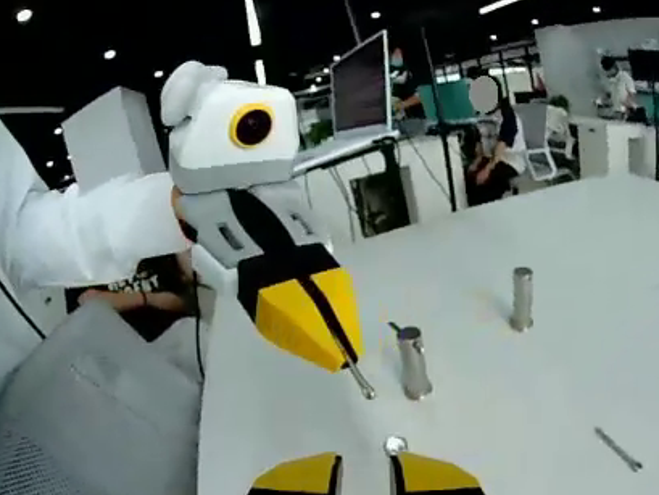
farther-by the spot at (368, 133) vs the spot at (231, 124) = 62.5 cm
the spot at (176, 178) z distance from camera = 18.7 cm
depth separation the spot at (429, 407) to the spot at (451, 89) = 145.0 cm
